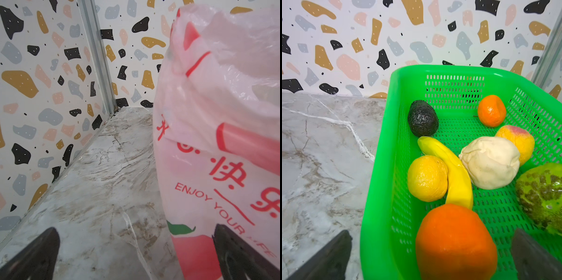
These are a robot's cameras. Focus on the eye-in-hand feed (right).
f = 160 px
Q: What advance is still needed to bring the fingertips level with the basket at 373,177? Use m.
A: 0.046 m
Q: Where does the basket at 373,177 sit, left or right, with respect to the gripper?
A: left
